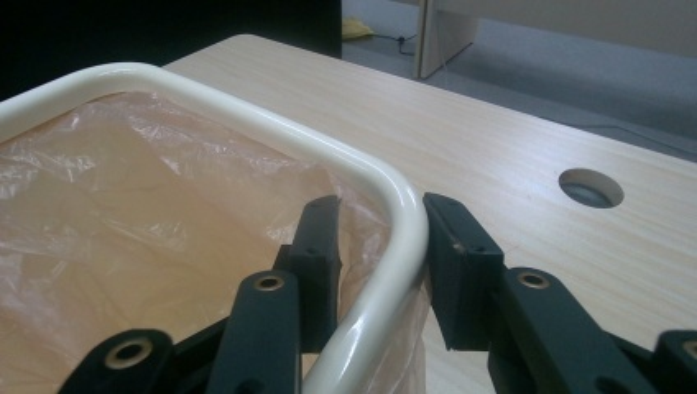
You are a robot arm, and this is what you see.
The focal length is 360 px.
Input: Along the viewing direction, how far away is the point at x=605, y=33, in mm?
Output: 1253 mm
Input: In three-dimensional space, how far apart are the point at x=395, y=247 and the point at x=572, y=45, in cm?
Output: 245.8 cm
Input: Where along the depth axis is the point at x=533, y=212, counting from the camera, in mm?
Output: 288 mm
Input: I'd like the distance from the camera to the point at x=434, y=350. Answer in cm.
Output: 21.5 cm
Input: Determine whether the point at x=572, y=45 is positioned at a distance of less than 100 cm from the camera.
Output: No
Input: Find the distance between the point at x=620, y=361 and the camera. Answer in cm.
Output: 5.1 cm
